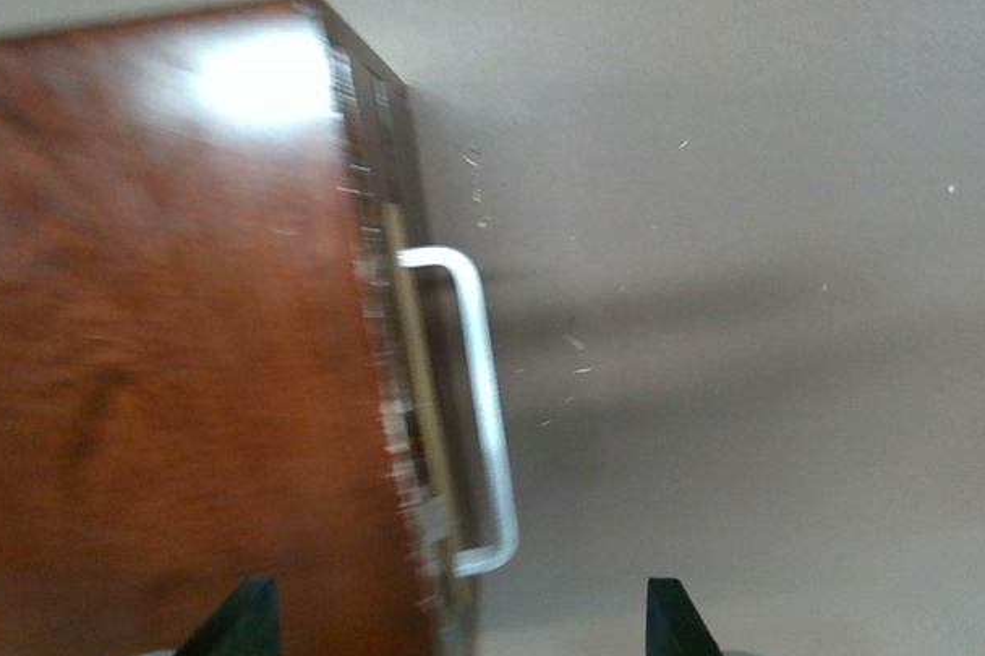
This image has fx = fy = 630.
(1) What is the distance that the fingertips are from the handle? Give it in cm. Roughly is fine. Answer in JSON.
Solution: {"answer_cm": 17}
